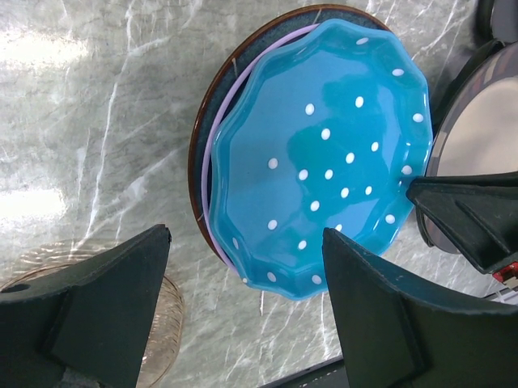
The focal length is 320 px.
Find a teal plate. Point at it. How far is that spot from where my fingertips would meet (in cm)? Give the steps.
Where the fingertips would meet: at (245, 233), depth ≈ 14.9 cm
Teal plate: at (322, 143), depth ≈ 22.6 cm
Forward = object depth - fingertip depth = 22.6 - 14.9 = 7.7 cm
Right of the fingertips ≈ 5.2 cm
Down from the fingertips ≈ -5.5 cm
Total distance = √(forward² + right² + down²) = √(7.7² + 5.2² + (-5.5)²) = 10.8 cm
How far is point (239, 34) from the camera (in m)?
0.236
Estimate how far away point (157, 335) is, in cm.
29.0
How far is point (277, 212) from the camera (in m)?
0.227
